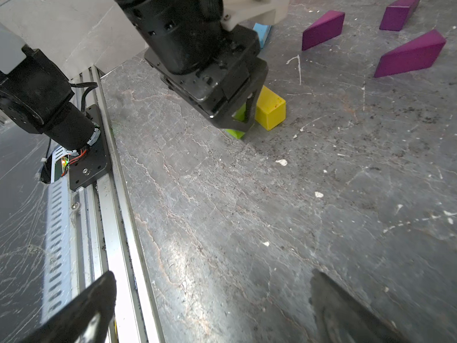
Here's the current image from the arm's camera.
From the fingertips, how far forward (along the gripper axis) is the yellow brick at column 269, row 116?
17.9 centimeters from the fingertips.
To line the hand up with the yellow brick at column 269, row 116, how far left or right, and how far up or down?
Shift 6.1 centimeters to the right and 3.4 centimeters up.
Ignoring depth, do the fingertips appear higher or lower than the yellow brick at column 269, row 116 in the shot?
In the shot, the fingertips appear lower than the yellow brick at column 269, row 116.
